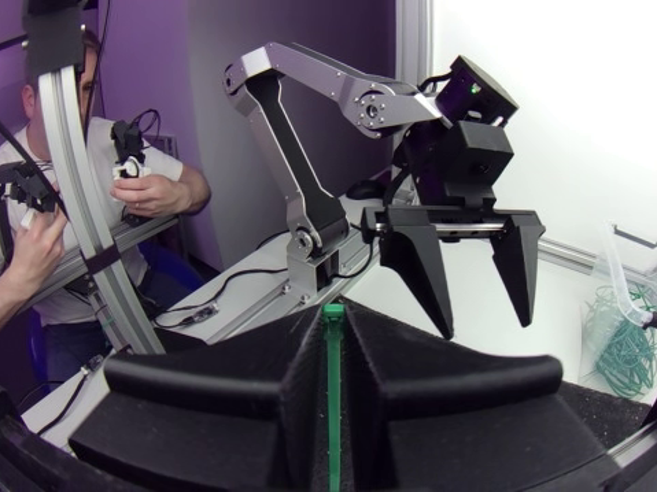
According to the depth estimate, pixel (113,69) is 140.5cm from the camera.
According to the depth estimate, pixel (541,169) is 55.5cm from the camera.
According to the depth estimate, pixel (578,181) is 50.8cm from the camera.
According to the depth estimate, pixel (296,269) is 48.5cm from the camera.
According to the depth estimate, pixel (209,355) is 5.0cm from the camera.
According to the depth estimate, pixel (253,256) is 64.4cm from the camera.
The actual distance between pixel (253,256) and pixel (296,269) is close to 19.4cm.
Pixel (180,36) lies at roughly 99.7cm from the camera.
